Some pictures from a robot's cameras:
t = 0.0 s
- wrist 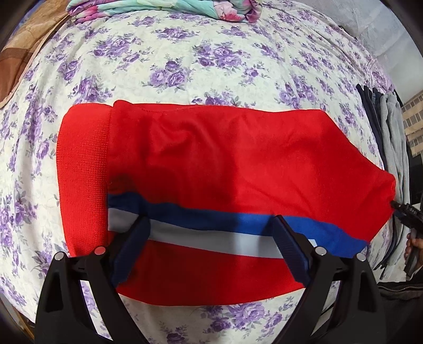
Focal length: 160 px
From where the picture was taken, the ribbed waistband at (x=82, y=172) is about 8 cm away.
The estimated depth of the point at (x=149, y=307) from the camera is 9 cm.
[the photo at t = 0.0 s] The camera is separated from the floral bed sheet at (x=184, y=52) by 17 cm.
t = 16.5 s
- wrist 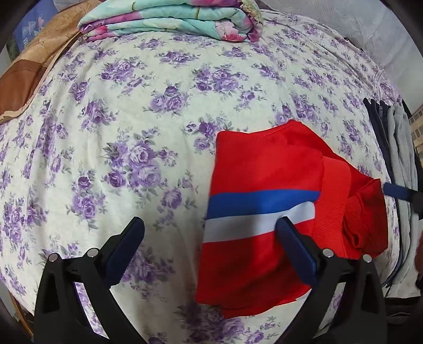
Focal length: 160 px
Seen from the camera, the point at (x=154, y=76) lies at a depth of 19 cm.
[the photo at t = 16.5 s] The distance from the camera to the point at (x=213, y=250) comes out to 11 cm.
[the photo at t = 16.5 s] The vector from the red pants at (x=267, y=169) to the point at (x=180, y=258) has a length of 10 cm.
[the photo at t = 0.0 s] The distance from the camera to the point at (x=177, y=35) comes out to 17 cm.
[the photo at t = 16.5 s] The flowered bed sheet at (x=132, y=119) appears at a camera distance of 16 cm.
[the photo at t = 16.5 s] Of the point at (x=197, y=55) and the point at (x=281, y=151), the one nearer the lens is the point at (x=281, y=151).
